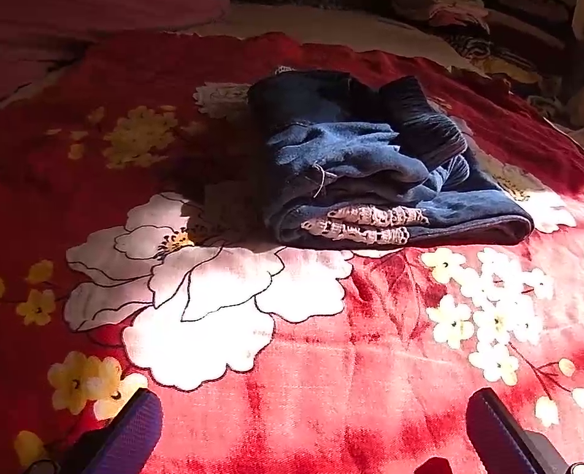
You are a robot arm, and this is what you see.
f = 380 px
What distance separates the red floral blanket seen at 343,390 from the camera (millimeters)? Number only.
145
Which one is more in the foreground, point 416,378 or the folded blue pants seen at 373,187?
point 416,378
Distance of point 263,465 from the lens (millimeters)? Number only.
120
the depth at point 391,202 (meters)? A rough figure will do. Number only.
0.21
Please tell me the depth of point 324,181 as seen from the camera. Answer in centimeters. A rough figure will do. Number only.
18
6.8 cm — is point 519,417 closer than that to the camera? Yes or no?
no
